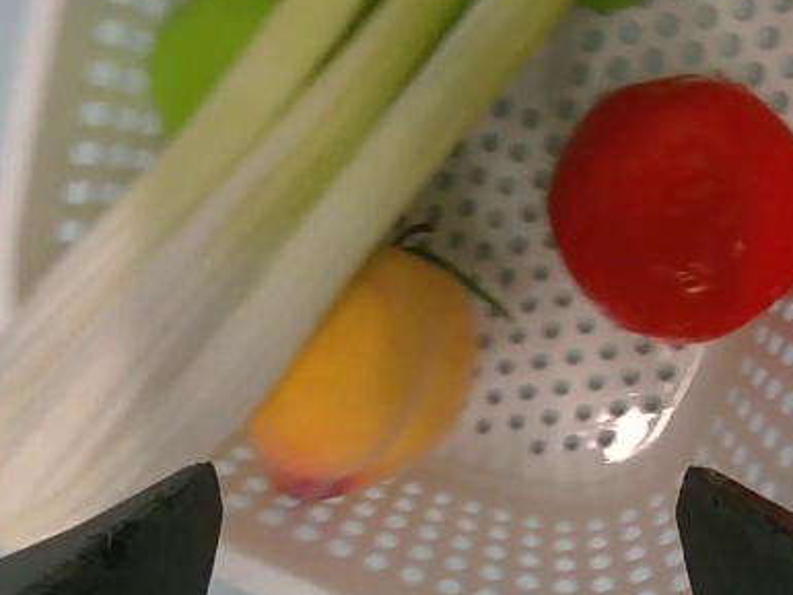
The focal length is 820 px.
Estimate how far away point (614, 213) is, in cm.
22.7
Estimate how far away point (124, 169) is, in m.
0.25
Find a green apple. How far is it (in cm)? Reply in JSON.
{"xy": [213, 25], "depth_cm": 22.4}
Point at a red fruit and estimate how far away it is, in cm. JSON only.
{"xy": [684, 188], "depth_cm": 22.0}
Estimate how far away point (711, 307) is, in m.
0.23
